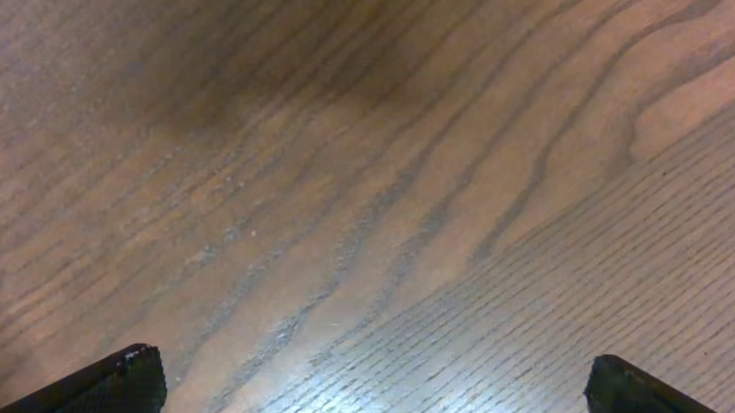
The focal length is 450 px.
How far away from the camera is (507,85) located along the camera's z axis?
0.594ft

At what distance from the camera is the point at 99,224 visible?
18.2cm

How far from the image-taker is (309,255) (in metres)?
0.185

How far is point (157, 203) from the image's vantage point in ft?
0.597

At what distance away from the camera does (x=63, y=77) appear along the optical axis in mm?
177

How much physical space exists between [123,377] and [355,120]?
0.124 m

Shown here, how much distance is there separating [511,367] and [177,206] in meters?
0.155

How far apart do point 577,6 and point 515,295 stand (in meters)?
0.119

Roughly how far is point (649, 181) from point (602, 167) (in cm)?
2.1

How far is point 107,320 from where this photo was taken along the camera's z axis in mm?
185

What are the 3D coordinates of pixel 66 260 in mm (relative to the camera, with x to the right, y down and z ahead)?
(-123, 22, 183)

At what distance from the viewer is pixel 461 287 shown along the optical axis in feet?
0.615

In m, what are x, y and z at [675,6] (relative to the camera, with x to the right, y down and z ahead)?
(0.123, -0.080, 0.180)

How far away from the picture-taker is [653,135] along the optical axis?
0.184 metres

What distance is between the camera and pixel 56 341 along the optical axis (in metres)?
0.186

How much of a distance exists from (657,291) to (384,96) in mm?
142

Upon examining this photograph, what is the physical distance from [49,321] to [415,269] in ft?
0.502

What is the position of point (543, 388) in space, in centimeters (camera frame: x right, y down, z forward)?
(7.6, 7.9, 19.2)
